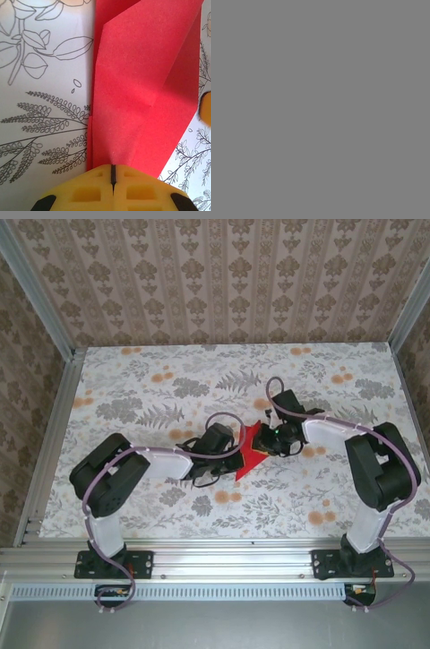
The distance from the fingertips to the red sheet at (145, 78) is 5 cm.
